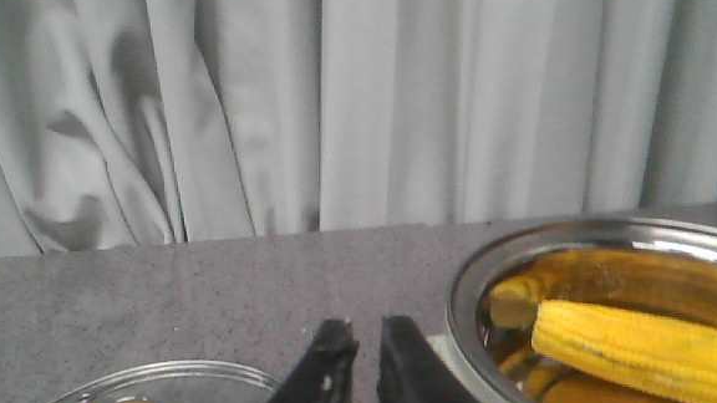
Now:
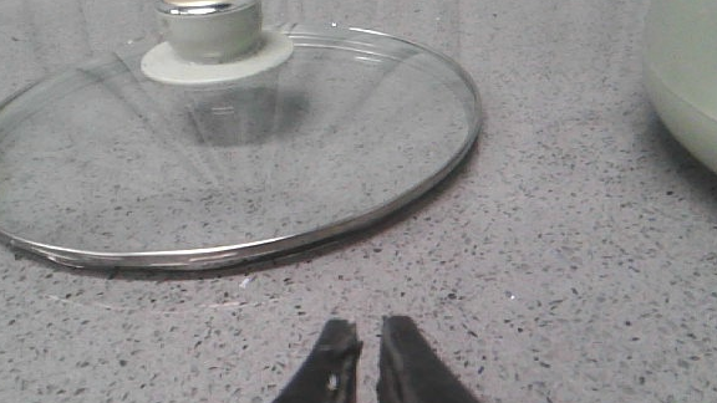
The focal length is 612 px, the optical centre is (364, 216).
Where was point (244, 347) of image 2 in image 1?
out of view
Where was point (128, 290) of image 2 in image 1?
out of view
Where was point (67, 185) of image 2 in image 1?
out of view
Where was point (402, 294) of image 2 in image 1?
out of view
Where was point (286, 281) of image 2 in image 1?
out of view
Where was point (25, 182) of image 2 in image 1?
out of view
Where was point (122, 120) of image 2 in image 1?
out of view
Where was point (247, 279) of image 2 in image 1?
out of view
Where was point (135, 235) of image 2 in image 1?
out of view
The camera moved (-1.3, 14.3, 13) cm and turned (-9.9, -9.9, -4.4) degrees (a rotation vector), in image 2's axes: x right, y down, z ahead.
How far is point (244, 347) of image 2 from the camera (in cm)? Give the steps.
Match in image 1: out of view, so can't triangulate
Depth ≈ 18.2 cm
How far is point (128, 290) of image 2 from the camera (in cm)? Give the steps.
Match in image 1: out of view, so can't triangulate
Depth ≈ 20.7 cm
